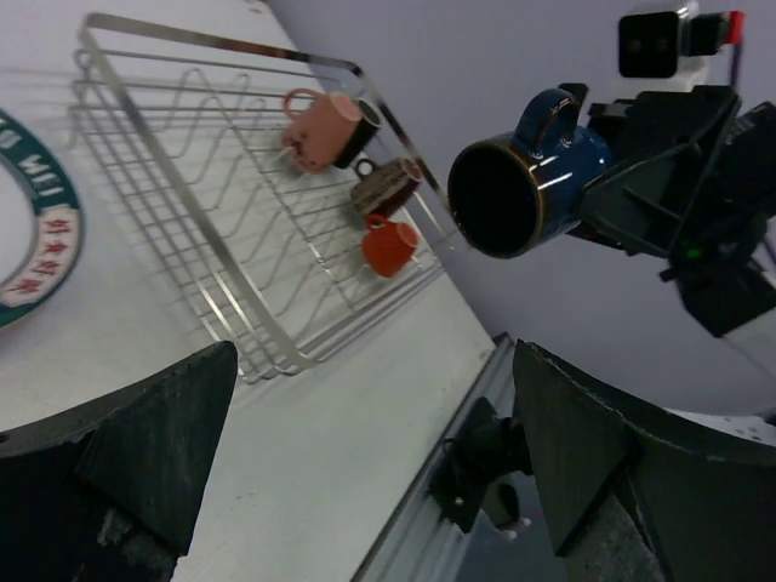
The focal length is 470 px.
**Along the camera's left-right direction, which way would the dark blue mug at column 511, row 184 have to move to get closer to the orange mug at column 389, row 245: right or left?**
Left

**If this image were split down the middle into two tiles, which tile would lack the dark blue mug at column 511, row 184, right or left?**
Left

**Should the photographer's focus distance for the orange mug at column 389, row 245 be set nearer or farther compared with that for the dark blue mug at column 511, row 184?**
Farther

